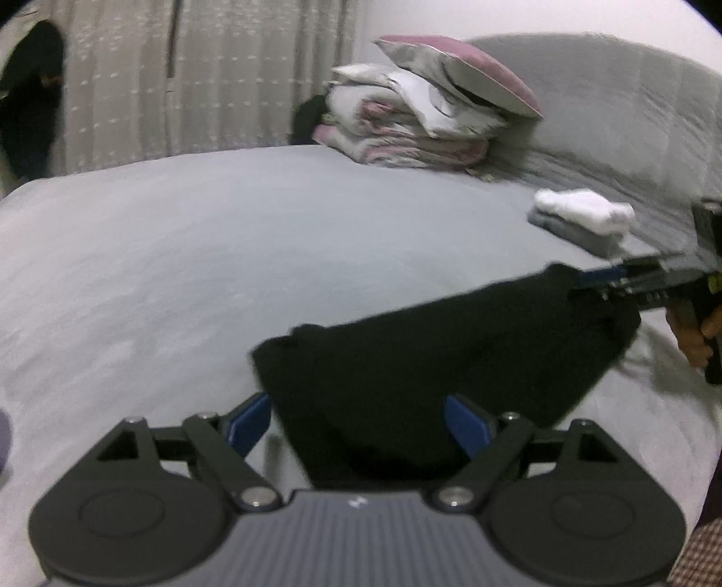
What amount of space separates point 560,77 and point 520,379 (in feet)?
3.933

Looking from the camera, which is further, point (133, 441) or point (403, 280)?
point (403, 280)

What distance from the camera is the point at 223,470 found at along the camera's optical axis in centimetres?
6.7

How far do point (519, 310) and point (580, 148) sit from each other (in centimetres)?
89.4

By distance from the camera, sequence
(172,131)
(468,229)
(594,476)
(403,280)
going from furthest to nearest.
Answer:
(172,131) → (468,229) → (403,280) → (594,476)

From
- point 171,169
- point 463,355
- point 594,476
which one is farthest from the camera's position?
point 171,169

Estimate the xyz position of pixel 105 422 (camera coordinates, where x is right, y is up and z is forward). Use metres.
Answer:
(-0.148, -0.061, 0.150)

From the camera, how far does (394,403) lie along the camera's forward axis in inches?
6.63

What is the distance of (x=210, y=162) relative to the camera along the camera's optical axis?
948 mm

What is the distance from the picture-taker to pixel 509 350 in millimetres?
213

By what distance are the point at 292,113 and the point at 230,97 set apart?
0.474 m

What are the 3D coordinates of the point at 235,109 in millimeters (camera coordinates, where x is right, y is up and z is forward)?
(-858, 1453, 1922)

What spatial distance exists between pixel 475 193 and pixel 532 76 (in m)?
0.678

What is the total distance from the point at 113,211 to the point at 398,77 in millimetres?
983

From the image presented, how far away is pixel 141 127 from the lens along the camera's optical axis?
166.6 centimetres

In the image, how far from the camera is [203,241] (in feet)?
1.236

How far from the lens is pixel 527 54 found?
2.849 ft

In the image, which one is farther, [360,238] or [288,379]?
[360,238]

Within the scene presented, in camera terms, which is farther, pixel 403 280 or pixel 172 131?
pixel 172 131

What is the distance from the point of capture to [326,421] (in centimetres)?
15.9

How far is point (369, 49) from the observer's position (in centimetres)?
188.6

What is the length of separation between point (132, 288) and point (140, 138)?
7.386 feet

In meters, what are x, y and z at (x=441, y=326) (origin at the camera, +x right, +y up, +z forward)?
(0.056, -0.006, 0.222)
